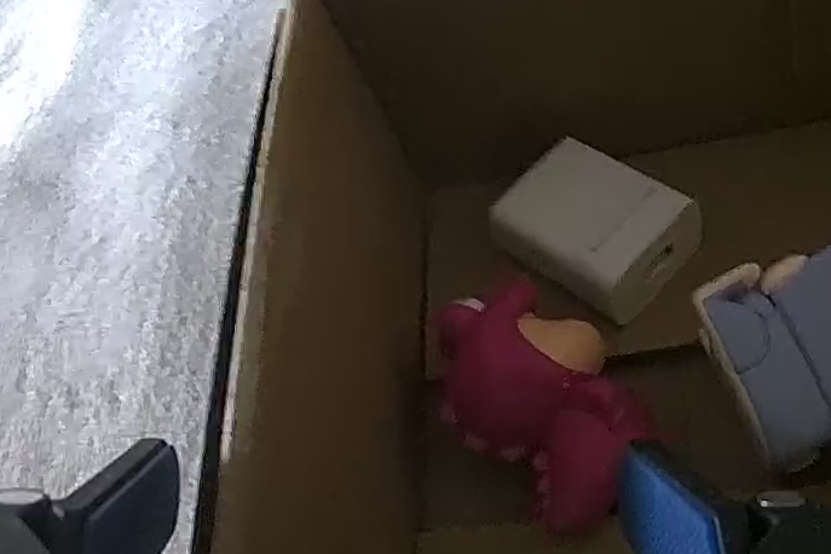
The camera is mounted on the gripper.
### How much is the width of the white charger block?
4.8 centimetres

### depth from camera for the white charger block
22.8 centimetres

### Can you tell how far the cardboard box at (777, 41) is from the camera?
22.0 centimetres

